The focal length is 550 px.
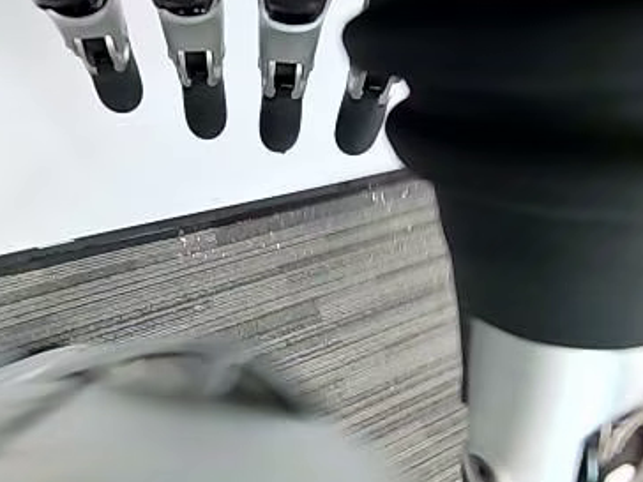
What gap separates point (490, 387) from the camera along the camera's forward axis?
0.07 meters

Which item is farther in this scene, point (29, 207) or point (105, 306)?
point (105, 306)

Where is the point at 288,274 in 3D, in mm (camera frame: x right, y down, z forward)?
(-41, 42, 686)

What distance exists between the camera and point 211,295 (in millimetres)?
628

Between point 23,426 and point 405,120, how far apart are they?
0.19 metres

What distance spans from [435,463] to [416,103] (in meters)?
0.76

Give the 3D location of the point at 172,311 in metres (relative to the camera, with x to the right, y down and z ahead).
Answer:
(-0.168, 0.079, 0.601)

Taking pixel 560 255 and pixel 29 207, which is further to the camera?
pixel 29 207

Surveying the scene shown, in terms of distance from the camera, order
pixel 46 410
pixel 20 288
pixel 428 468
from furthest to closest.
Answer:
pixel 428 468, pixel 20 288, pixel 46 410

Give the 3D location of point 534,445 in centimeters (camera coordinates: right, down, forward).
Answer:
(2.5, 2.5, 6.9)

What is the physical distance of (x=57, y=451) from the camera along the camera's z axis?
0.17 m

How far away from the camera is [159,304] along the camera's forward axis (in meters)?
0.59

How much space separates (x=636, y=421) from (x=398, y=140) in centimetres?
4.1

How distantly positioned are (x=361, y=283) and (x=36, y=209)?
420 mm

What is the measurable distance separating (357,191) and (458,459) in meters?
0.39

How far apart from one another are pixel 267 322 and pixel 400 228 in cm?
24.2

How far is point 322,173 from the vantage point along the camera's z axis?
0.63 metres

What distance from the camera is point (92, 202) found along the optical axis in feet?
1.58

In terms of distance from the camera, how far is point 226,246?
65.0 centimetres

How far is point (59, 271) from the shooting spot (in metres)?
0.55

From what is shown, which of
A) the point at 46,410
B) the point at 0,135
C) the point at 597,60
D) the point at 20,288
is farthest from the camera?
the point at 20,288

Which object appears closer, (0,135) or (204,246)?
(0,135)

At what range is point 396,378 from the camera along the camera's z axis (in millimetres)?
737
